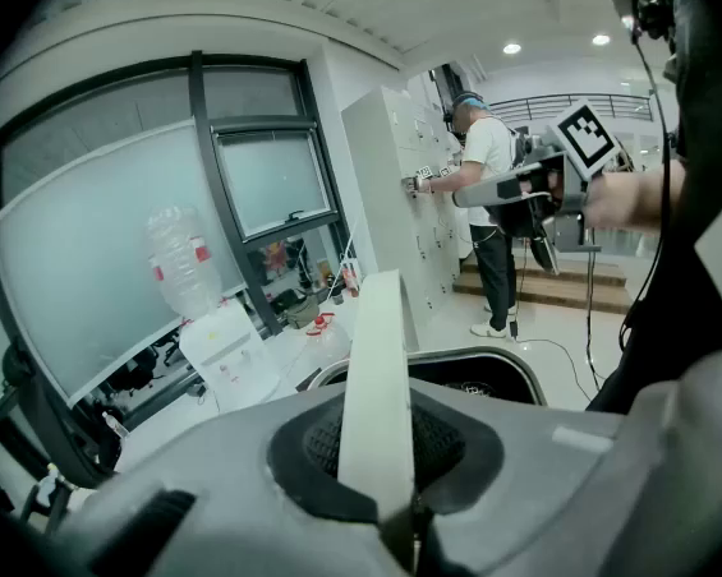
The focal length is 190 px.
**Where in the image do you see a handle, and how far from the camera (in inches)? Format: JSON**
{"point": [375, 383], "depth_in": 3}

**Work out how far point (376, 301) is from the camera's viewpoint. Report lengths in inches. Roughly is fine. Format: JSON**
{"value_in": 4}

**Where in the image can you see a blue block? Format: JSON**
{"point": null}

